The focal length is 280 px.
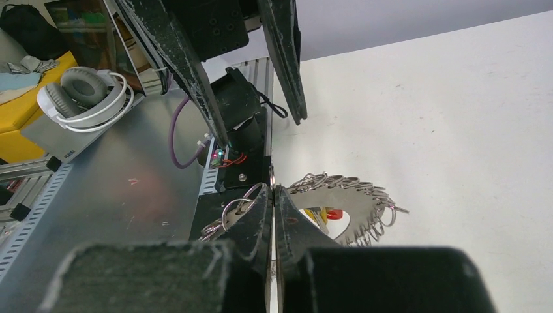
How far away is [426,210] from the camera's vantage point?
0.372 metres

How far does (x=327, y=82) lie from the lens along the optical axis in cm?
60.4

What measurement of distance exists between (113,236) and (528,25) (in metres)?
0.888

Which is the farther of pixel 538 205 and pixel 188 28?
pixel 538 205

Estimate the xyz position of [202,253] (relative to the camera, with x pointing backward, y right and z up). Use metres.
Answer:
(-0.033, -0.009, -0.011)

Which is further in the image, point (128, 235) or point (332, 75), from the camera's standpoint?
point (332, 75)

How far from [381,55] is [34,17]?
2793 millimetres

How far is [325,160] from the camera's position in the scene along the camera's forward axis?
0.468 metres

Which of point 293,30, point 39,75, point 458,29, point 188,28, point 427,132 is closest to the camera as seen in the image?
point 293,30

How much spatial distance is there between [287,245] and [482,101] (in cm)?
53.6

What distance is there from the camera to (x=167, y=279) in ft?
0.100

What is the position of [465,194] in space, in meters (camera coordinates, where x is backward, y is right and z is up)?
(-0.373, 0.252, -0.048)

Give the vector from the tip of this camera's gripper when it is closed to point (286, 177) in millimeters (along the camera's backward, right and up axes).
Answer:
(-315, 17, -13)

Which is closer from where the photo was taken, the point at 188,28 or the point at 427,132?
the point at 188,28

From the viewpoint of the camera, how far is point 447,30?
67.0 centimetres

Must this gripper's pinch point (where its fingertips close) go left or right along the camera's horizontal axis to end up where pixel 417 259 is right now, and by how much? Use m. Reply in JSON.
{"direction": "right", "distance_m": 0.017}

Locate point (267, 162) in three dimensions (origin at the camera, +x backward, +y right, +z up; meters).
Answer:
(-0.496, -0.016, -0.007)

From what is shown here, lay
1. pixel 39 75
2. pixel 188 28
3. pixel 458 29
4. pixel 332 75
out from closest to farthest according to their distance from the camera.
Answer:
1. pixel 188 28
2. pixel 332 75
3. pixel 458 29
4. pixel 39 75

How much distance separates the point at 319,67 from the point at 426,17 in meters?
0.279

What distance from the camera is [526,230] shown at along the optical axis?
1.076 ft

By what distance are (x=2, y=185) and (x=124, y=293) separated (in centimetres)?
87.9

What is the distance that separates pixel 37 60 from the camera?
2.300 metres

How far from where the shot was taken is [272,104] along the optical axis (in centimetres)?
60.4

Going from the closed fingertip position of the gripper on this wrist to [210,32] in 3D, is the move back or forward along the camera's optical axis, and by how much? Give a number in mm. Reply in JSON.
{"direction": "forward", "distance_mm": 35}

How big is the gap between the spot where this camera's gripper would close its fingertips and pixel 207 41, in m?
0.113

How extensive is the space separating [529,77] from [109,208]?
2.552 feet

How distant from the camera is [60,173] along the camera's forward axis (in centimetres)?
62.2
